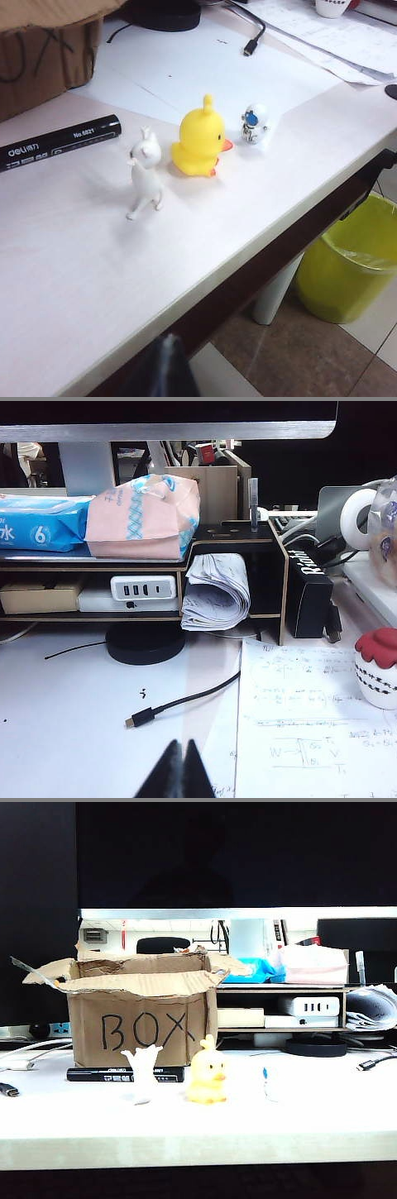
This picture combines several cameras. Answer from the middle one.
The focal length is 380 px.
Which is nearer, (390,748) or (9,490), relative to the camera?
(390,748)

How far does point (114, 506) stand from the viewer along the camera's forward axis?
44.0 centimetres

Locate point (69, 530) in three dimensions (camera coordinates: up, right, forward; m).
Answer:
(0.082, -0.152, 0.458)

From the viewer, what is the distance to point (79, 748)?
0.335 m

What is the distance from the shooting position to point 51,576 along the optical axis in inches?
19.85

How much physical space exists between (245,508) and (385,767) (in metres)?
0.448

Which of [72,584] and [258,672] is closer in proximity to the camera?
[258,672]

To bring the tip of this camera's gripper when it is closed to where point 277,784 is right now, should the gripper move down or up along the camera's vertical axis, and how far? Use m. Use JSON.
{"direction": "down", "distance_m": 0.106}

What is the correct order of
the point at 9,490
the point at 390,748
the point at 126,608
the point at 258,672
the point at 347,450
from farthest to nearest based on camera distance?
1. the point at 347,450
2. the point at 9,490
3. the point at 126,608
4. the point at 258,672
5. the point at 390,748

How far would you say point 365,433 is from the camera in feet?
2.917

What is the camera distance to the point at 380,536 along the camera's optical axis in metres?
0.482

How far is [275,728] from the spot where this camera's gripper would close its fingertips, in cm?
27.3

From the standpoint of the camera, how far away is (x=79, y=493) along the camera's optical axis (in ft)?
1.886

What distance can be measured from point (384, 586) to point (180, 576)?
0.278 meters

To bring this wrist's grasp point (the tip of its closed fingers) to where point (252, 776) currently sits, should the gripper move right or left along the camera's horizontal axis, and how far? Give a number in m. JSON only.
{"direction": "right", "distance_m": 0.046}

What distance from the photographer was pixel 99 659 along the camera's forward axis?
1.529 ft

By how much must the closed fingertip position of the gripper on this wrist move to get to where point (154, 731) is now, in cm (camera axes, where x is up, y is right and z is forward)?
(-8.4, -3.6, 25.4)

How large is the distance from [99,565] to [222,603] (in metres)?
0.151

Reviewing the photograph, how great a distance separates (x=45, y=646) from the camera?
49.7cm

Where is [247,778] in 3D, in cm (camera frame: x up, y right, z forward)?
(-14.1, 3.9, 29.7)

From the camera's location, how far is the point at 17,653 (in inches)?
19.05

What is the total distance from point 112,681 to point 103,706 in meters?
0.042

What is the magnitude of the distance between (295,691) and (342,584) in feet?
1.090

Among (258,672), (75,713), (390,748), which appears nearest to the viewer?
(390,748)

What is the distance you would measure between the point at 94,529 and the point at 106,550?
0.026 meters

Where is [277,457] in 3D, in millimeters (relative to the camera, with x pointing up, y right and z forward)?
(357, 198, 934)

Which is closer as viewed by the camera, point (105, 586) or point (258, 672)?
point (258, 672)
